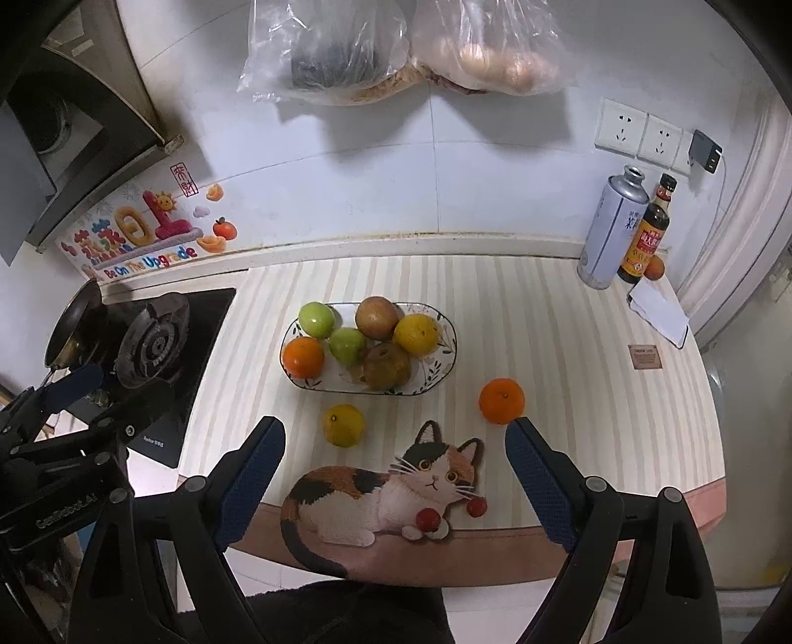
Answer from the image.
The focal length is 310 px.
the orange observed depth = 0.37 metres
breadth of the yellow-orange citrus = 0.06 metres
the oval patterned plate @ x=440, y=377 ↔ the cat-shaped mat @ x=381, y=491 distance = 0.18 metres
